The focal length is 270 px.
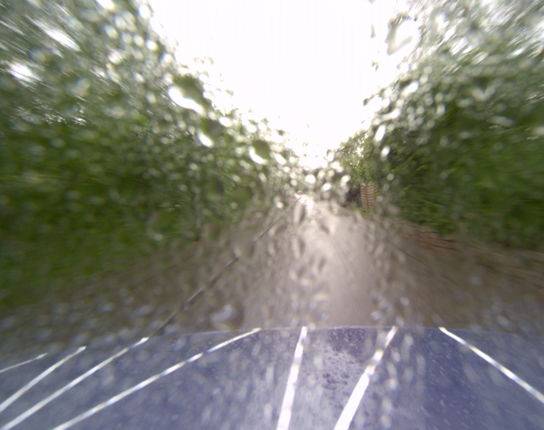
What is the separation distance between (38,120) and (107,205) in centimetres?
300

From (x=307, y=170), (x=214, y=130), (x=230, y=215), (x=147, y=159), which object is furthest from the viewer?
(x=307, y=170)

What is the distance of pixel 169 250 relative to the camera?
6800mm

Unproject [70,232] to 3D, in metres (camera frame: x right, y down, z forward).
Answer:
(-3.63, 0.29, 5.48)

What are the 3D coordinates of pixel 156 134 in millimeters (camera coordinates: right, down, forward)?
(-3197, -2313, 7918)

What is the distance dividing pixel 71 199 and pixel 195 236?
119 inches

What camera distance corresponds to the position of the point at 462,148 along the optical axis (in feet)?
18.3

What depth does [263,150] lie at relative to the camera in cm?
1645

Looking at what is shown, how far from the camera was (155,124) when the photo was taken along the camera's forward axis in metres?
6.97

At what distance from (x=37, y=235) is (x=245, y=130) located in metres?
12.9

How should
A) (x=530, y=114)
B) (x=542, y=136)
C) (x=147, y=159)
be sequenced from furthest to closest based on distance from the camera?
(x=147, y=159), (x=530, y=114), (x=542, y=136)

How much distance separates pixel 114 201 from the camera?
6.44 m

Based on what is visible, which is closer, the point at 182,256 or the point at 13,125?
the point at 13,125

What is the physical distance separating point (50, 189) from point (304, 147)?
22793 millimetres

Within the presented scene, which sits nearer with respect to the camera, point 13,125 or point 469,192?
point 13,125

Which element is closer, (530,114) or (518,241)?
(518,241)

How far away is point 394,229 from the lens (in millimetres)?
9582

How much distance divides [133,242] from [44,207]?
1614mm

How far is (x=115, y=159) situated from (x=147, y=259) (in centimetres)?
256

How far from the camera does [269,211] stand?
21205 millimetres

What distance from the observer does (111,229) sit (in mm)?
6333

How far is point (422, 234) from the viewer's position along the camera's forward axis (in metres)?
7.03

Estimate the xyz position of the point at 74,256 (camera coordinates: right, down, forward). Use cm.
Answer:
(-343, 70, 531)
